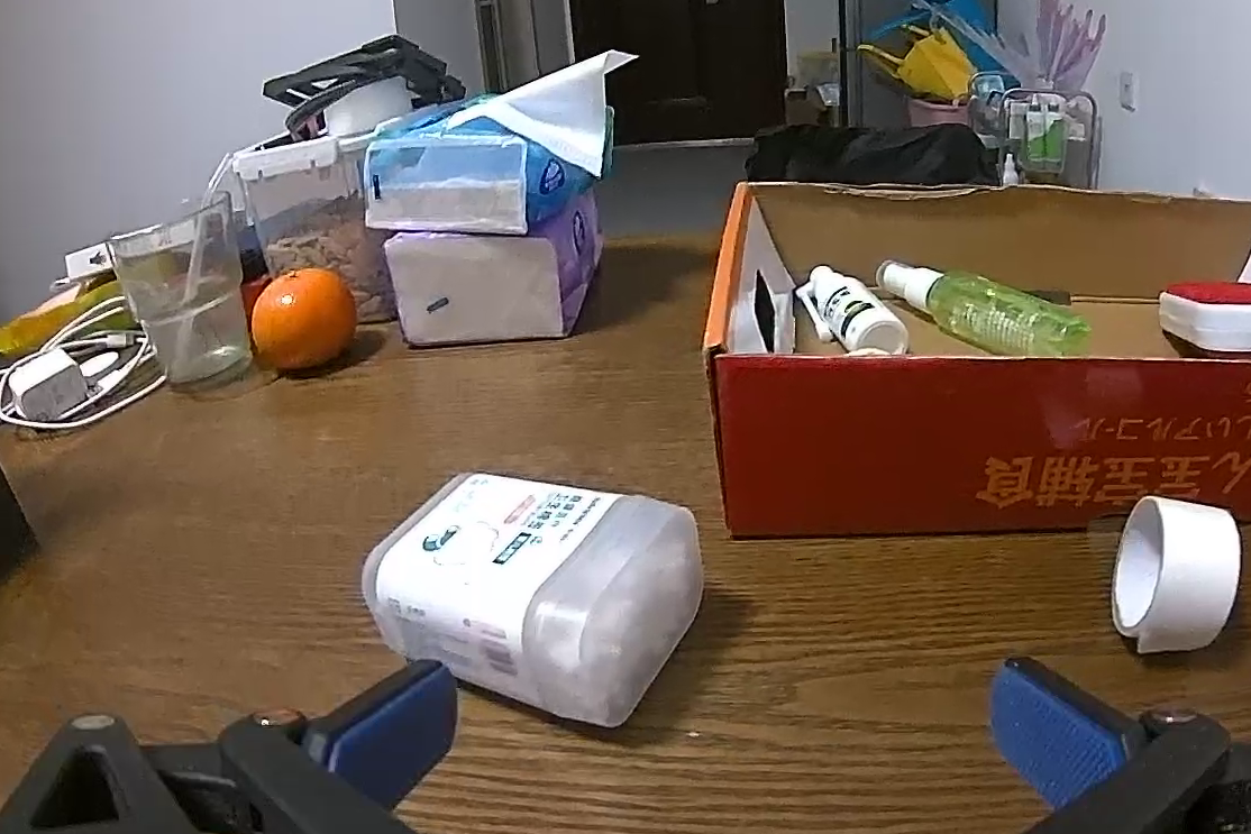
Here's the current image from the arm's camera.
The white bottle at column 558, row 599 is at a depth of 20.6 cm.
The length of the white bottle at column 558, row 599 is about 9.4 cm.
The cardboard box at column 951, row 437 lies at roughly 26.2 cm from the camera.
